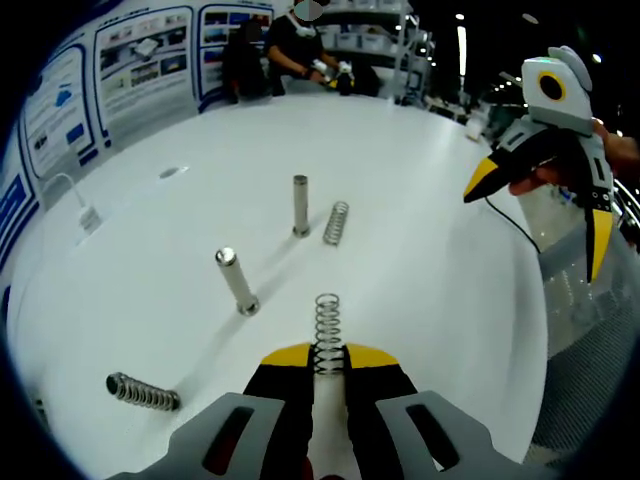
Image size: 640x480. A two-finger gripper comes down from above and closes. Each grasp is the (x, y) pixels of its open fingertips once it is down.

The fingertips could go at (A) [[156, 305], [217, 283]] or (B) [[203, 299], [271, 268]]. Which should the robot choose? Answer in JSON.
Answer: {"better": "B", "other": "misses"}

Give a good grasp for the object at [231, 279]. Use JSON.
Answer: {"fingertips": [[212, 295], [264, 277]]}

